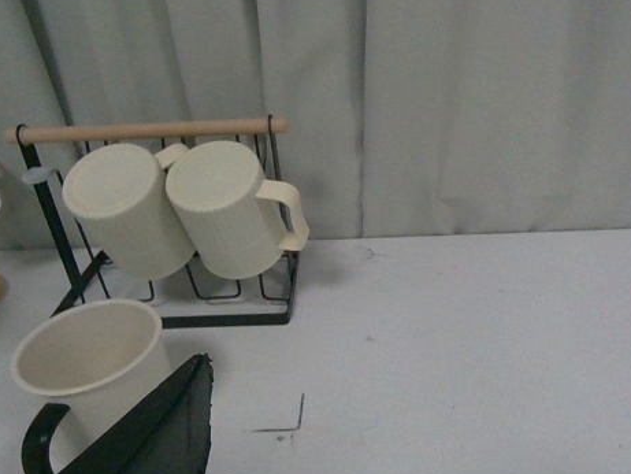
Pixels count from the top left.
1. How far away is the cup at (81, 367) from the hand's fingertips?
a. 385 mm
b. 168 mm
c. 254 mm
a
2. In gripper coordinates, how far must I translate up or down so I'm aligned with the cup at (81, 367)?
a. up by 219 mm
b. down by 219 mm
b
